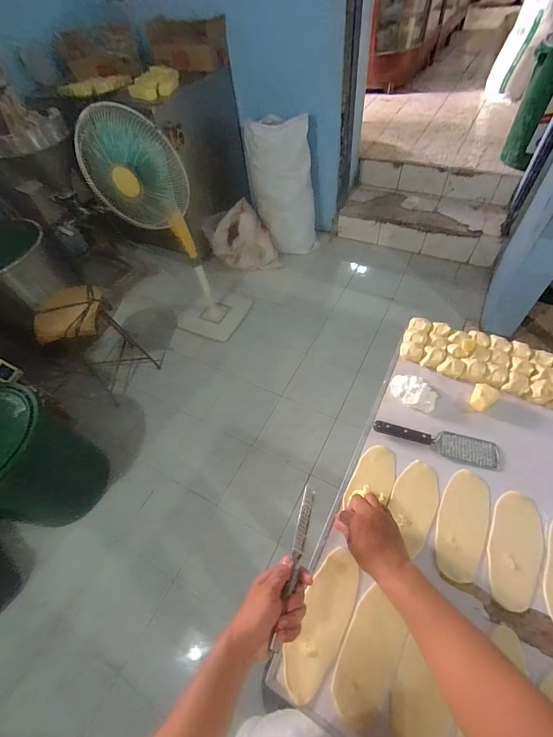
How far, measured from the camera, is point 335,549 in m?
0.553

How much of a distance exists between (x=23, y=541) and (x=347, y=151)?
2716 mm

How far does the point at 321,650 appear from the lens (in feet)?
1.558

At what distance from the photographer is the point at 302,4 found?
61.72 inches

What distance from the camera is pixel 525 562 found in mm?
516

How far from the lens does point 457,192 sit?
219.9 centimetres

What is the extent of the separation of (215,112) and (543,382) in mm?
2248

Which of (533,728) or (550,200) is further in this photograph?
(550,200)

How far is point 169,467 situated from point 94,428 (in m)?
0.487

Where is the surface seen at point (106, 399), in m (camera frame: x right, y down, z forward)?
(-0.937, 0.173, 1.753)

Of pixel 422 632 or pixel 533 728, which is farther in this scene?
pixel 422 632

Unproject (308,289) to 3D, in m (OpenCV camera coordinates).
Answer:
(0.213, -0.522, 2.092)

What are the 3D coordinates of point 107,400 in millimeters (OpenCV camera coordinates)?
(-931, 175, 1748)

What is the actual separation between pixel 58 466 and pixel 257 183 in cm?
197.0

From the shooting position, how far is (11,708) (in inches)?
44.24

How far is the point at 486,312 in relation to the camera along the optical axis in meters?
1.714

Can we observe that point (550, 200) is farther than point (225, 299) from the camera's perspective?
No

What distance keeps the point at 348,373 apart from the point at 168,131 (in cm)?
162.7

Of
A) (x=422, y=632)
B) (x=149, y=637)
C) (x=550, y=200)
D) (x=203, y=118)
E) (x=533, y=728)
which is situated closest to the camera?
(x=533, y=728)

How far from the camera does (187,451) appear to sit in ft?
5.080

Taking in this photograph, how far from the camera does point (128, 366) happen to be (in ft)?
6.141

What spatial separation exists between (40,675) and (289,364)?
1.619 metres

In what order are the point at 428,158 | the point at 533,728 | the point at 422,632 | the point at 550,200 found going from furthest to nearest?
1. the point at 428,158
2. the point at 550,200
3. the point at 422,632
4. the point at 533,728
